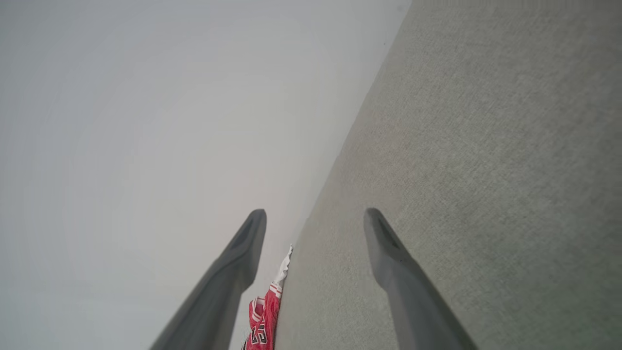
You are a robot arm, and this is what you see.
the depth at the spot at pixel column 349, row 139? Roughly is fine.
around 40 cm
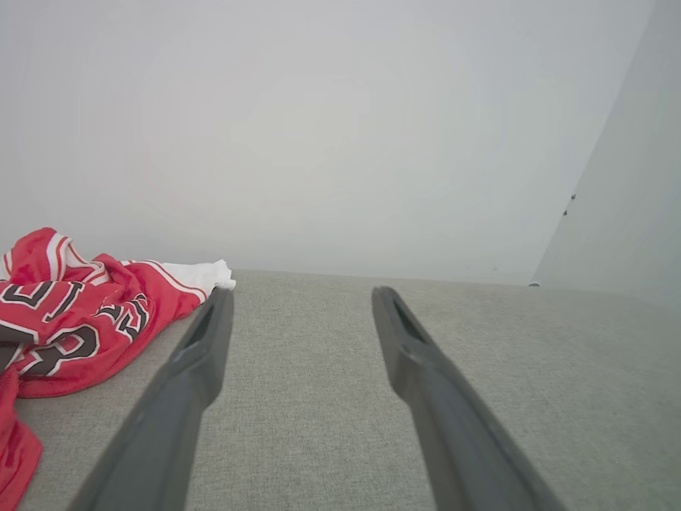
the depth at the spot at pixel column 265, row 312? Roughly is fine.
around 37 cm
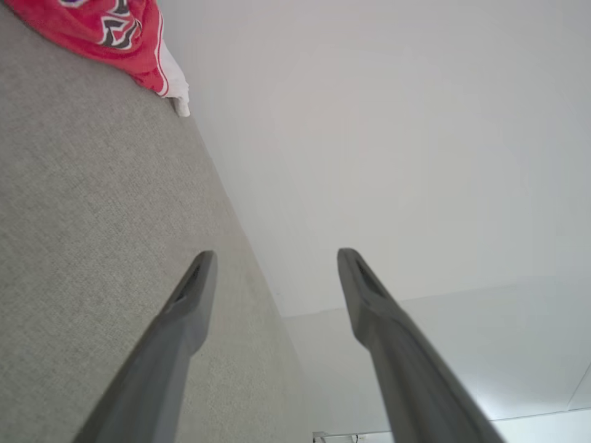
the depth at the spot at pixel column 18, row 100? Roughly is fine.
around 15 cm
